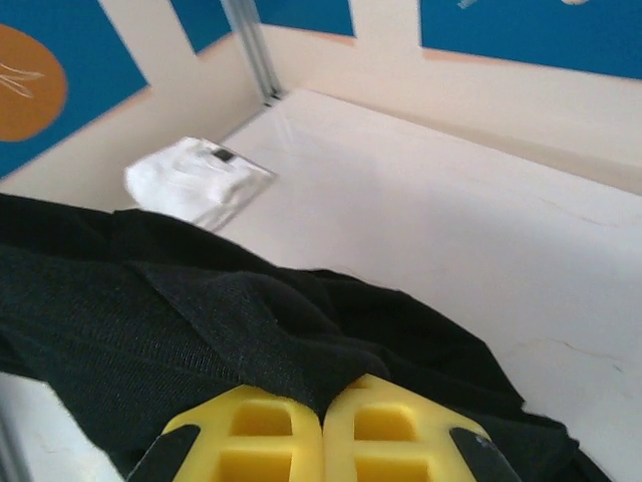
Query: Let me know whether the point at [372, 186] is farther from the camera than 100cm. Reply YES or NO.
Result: NO
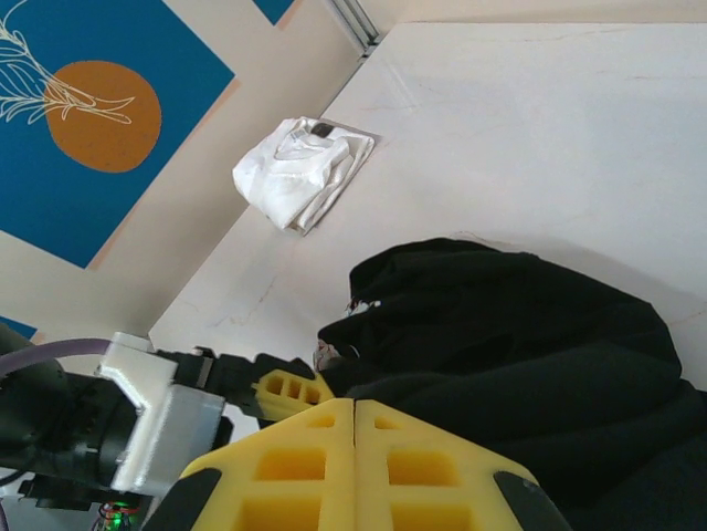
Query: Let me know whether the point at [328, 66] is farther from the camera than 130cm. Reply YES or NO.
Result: NO
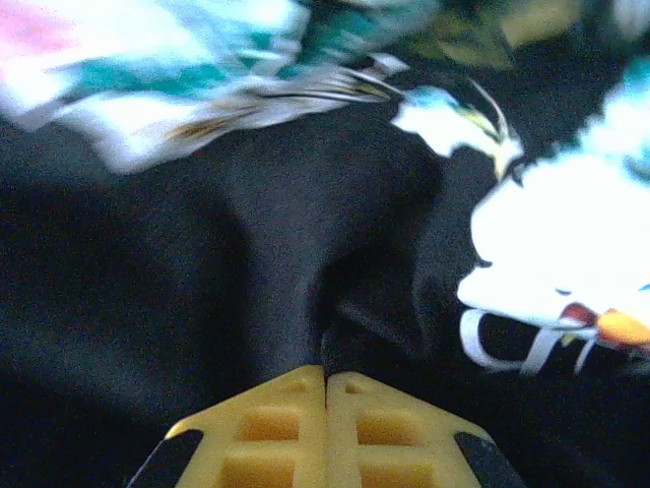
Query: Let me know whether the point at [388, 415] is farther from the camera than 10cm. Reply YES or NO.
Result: NO
